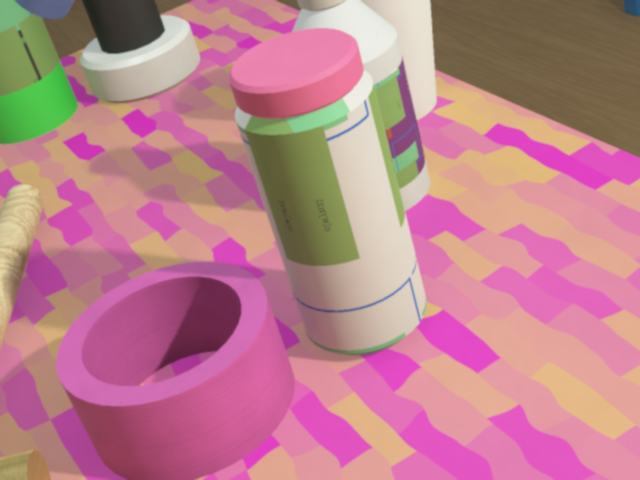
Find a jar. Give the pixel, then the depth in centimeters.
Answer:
(329, 188), 44.3 centimeters

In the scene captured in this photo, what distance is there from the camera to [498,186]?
0.59m

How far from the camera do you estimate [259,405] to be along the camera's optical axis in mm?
462

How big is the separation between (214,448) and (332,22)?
22.8cm

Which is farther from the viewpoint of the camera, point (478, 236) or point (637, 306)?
point (478, 236)

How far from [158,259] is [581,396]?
0.28 metres

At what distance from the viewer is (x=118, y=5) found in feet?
2.60

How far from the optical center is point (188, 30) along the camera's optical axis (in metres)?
0.83

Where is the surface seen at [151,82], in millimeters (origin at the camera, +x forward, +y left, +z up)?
(809, 130, 121)

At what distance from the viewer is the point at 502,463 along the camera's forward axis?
0.42 m

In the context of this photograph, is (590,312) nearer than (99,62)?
Yes

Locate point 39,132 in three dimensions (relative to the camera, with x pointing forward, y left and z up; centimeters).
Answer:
(80.9, 21.6, 8.3)

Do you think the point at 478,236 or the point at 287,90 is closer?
the point at 287,90

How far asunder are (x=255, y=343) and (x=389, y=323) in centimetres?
6.9

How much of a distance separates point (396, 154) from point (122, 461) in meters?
0.23

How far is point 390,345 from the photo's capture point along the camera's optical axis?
0.49 m

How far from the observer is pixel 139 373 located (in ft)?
1.72

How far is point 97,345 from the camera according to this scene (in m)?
0.49
